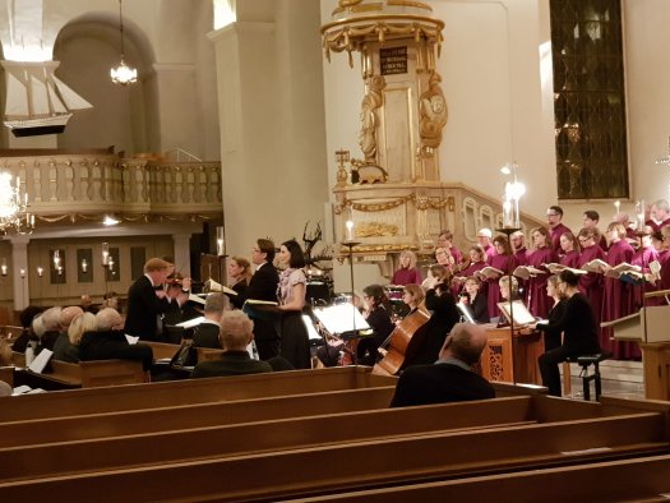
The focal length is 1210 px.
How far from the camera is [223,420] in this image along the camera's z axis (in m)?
5.63

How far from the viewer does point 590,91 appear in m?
21.0

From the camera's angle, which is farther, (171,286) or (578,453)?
(171,286)

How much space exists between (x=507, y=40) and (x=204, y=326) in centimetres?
1003

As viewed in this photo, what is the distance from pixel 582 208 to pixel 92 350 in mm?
13378

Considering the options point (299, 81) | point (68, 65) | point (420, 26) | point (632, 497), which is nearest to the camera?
point (632, 497)

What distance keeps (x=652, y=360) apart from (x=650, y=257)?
444 centimetres

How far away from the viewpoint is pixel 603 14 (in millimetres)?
20946

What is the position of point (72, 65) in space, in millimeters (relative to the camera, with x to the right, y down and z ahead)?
(-5620, -3971, 25916)

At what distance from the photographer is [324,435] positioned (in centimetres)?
489

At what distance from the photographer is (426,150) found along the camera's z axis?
649 inches

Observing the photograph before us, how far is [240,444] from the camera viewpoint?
475cm

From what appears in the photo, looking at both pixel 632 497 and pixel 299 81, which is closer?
pixel 632 497

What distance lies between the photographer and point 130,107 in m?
26.5

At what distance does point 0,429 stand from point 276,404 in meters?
1.30

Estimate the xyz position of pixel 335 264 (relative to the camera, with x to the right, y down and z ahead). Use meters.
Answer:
(0.00, 0.21, 18.47)

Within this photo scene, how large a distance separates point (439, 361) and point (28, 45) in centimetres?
1934

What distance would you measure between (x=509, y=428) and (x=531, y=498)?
3.69ft

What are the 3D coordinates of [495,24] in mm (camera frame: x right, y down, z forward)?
(2351, -3312, 17576)

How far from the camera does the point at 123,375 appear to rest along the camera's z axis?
858 cm

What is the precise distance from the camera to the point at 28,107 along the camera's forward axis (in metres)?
20.7

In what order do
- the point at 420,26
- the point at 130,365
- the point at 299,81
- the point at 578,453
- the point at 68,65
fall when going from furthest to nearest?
1. the point at 68,65
2. the point at 299,81
3. the point at 420,26
4. the point at 130,365
5. the point at 578,453
